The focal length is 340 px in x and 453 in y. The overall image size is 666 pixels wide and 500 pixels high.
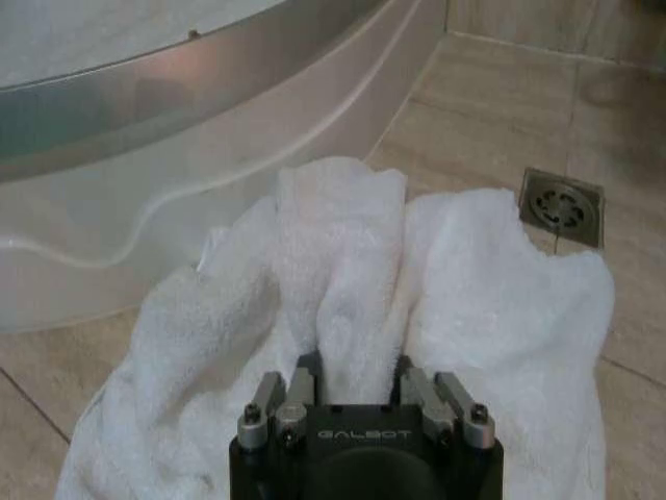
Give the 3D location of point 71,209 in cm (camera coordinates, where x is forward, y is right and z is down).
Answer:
(30.1, -23.8, -3.0)

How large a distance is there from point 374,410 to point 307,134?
0.314 meters

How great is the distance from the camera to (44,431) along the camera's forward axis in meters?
0.291

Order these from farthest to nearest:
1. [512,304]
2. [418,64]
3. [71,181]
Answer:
[418,64] > [71,181] > [512,304]

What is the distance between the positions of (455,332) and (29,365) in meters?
0.392

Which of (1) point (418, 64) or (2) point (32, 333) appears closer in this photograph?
(2) point (32, 333)

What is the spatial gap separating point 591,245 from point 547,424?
0.293 metres

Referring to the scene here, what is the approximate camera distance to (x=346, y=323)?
0.597ft

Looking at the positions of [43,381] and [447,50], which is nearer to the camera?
[43,381]

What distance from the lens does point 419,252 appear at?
21.1 cm

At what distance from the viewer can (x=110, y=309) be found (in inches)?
13.82

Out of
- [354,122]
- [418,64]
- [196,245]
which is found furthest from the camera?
[418,64]

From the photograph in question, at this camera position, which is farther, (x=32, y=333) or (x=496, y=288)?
(x=32, y=333)

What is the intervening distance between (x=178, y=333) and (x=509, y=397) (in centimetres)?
18.1

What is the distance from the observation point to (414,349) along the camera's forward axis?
19.2 cm

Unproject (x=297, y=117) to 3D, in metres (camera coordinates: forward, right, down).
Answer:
(0.384, -0.045, -0.117)

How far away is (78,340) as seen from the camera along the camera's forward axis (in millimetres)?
338

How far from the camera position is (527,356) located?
0.182m

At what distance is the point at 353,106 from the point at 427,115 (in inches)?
5.89

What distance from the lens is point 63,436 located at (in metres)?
0.288

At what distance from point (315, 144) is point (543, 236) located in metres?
0.278

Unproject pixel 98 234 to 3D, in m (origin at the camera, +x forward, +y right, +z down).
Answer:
(0.318, -0.226, -0.014)

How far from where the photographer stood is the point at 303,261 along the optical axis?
20.4 centimetres
